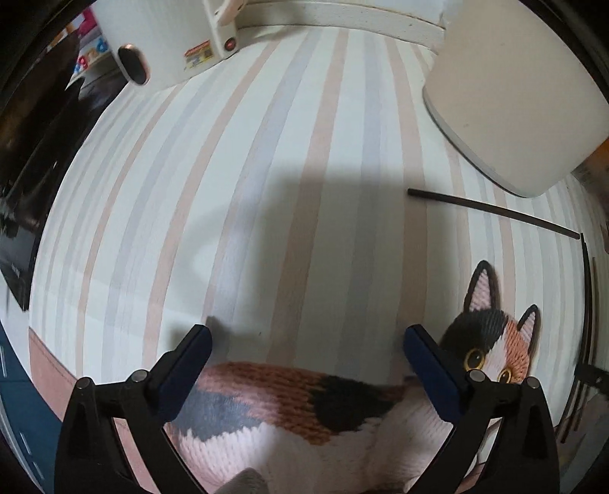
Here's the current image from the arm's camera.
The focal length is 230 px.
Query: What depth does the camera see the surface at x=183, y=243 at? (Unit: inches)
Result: 5.3 in.
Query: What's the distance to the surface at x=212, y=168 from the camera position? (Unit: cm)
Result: 14.9 cm.
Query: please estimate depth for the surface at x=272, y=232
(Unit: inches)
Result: 5.4 in.
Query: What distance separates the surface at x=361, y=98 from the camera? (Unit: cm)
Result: 16.9 cm.
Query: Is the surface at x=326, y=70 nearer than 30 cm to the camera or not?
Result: Yes.
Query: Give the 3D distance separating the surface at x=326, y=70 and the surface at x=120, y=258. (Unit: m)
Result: 0.253 m.
